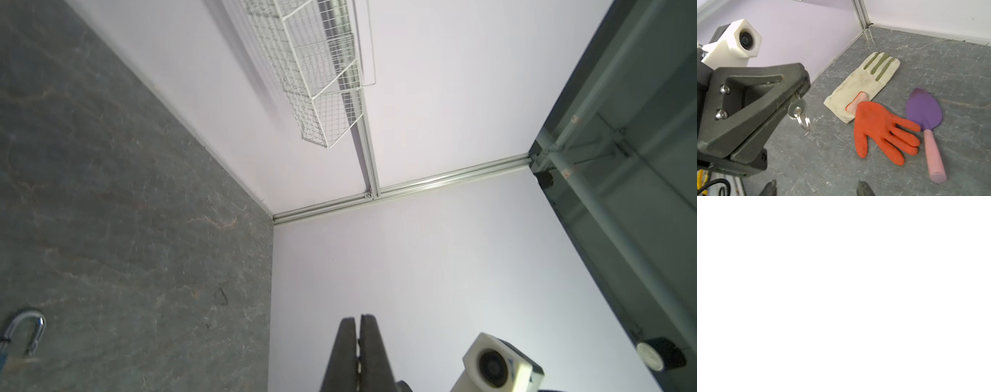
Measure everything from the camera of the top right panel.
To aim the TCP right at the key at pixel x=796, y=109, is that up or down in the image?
up
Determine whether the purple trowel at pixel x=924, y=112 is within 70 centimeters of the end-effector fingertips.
yep
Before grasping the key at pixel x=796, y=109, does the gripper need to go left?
yep
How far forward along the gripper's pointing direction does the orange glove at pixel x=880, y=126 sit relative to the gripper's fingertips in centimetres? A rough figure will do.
30 centimeters
